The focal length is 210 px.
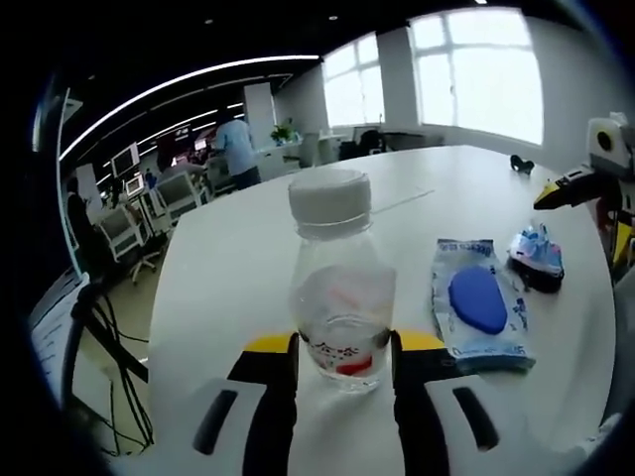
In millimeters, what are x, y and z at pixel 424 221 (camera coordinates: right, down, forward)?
(177, -47, 403)

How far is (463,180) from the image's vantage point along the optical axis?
61.6 cm

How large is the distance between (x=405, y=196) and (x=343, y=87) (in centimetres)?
404.9

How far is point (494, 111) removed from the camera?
1.475m

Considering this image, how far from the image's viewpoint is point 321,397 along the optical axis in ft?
0.506

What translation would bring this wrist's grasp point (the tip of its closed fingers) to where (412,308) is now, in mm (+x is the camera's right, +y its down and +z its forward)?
(91, 26, 106)

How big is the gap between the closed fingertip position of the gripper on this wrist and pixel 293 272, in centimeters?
20.3

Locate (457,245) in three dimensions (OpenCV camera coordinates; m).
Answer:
(0.185, 0.001, 0.286)

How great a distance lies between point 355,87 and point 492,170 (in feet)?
11.284

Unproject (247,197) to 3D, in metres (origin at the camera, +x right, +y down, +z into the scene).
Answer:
(-0.325, -0.169, 0.699)

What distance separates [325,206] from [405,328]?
19.2 cm

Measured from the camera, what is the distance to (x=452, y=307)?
208 mm

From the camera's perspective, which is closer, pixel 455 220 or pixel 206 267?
pixel 206 267

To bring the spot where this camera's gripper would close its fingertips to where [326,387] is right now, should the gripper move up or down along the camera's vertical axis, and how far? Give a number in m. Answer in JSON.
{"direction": "down", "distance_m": 0.082}

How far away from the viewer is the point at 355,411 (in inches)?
5.50

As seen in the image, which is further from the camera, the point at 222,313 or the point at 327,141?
the point at 327,141

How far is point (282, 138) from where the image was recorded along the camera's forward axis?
10.316ft

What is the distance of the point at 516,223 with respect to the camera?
13.95 inches

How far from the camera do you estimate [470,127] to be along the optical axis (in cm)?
184.8

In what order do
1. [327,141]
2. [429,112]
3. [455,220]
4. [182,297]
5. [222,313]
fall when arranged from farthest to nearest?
[327,141]
[429,112]
[455,220]
[182,297]
[222,313]

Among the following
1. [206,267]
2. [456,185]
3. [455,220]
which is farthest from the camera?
[456,185]

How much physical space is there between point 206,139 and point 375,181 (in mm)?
6144

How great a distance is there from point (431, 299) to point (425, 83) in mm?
3066

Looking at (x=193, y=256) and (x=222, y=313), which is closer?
(x=222, y=313)

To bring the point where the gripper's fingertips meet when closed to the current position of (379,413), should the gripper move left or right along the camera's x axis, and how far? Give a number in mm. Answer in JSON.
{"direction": "right", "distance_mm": 39}

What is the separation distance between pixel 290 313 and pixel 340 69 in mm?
4556

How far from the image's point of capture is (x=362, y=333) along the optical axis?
0.083 metres
